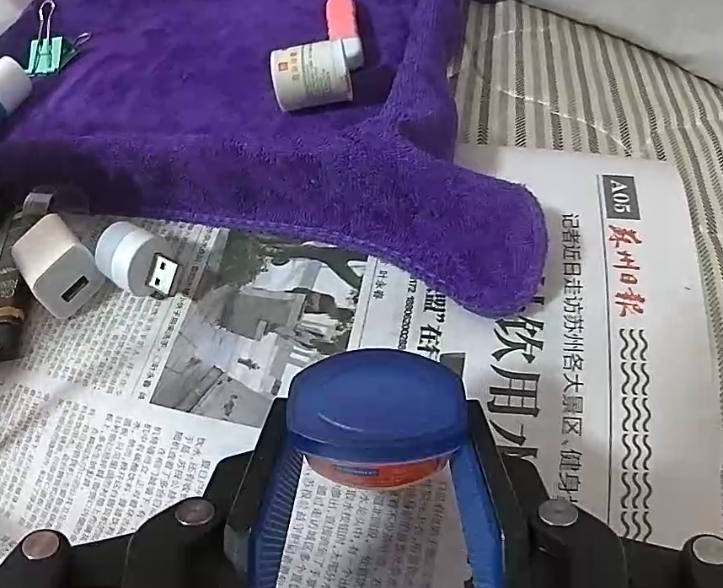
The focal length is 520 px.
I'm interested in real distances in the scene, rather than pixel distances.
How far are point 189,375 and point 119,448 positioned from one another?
34mm

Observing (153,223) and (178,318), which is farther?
(153,223)

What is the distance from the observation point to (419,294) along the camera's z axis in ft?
0.55

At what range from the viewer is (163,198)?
18.8 centimetres

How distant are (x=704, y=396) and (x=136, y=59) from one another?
33.5 cm

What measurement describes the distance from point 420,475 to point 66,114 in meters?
0.28

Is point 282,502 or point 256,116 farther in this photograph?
point 256,116

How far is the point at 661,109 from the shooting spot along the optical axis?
208 millimetres

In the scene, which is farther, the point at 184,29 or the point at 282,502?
the point at 184,29

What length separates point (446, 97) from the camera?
17.7 centimetres

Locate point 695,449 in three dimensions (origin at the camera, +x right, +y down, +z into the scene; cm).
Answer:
(9.7, 4.6, 12.3)

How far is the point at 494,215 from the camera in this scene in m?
0.14

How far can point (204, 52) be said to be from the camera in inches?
10.48

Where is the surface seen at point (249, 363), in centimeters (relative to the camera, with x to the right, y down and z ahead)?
(-3.6, 2.2, 16.2)

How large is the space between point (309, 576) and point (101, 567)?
66mm

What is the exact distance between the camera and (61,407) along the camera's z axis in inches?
6.27

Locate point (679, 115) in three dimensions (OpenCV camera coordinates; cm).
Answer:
(15.2, -8.5, 20.4)

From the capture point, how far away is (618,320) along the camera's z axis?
0.15m

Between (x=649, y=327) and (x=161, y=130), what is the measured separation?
225mm

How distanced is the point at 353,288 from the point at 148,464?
0.09 metres

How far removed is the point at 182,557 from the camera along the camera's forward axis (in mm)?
66

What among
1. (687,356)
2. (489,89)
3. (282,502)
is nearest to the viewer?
(282,502)

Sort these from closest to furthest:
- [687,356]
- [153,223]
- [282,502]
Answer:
[282,502] → [687,356] → [153,223]
